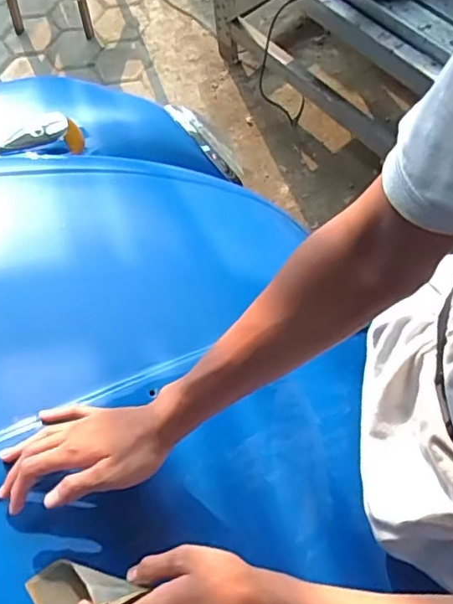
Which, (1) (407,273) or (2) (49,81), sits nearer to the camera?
(1) (407,273)

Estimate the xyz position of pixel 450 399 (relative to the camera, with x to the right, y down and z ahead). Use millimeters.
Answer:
(173, 72, 447)

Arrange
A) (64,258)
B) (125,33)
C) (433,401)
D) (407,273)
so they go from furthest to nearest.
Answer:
1. (125,33)
2. (64,258)
3. (433,401)
4. (407,273)

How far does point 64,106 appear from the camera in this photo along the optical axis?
3.159ft

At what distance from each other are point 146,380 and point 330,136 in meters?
1.351

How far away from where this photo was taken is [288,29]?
186.5cm

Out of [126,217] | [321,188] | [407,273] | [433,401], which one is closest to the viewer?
[407,273]

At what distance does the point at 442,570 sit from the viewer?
0.555 m

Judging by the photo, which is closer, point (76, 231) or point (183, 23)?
point (76, 231)

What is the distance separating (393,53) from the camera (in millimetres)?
1231

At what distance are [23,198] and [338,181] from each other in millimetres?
1126

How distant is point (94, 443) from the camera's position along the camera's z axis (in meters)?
0.489

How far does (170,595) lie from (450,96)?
40.6 cm

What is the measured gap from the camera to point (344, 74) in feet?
5.872

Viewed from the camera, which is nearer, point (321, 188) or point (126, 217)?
point (126, 217)

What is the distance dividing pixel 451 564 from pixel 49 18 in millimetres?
2100

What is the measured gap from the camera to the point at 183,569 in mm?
464

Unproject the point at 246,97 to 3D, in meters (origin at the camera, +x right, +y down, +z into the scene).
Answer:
(0.062, -0.694, 1.802)

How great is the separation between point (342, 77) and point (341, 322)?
1604mm

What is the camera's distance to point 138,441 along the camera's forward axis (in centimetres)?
49.0

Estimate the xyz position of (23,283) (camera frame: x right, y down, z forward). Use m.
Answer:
(-0.247, -0.027, 0.660)

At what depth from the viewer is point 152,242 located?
2.497 ft

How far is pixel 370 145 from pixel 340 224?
1.370 m
